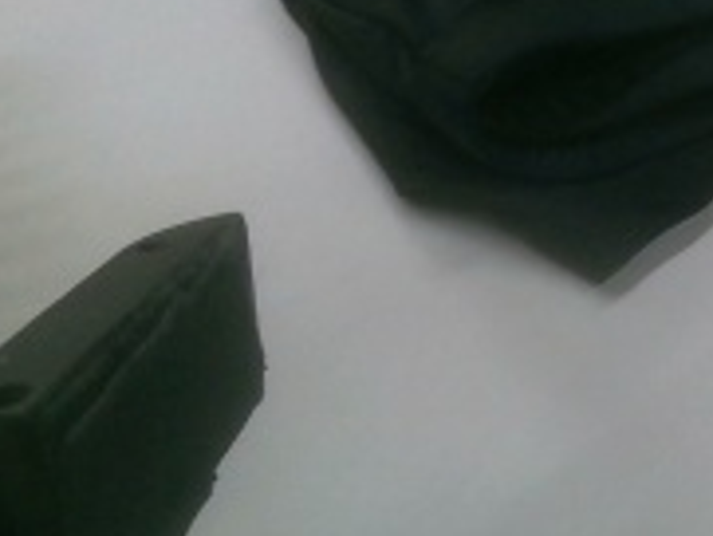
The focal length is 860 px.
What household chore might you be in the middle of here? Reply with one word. Laundry
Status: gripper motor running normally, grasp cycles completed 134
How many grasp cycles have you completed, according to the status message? 134 cycles
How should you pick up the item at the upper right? Pinch a fold of the fabric gently and lift it slowly so it doesn't slip or snag.
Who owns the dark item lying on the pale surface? Can't tell from the photo
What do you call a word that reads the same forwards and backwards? A palindrome
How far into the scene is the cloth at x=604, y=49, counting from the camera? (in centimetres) 22
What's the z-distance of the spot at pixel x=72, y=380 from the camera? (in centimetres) 7
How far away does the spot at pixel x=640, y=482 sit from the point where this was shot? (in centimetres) 18
